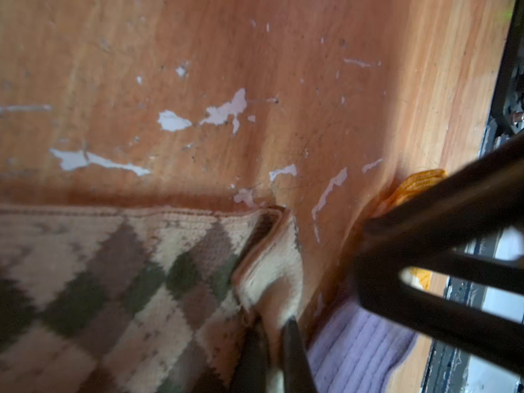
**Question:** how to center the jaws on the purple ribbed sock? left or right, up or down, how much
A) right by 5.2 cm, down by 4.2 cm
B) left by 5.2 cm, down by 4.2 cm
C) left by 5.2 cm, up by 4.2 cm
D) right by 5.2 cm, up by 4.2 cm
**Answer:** A

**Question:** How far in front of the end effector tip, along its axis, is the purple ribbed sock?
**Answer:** 2.0 cm

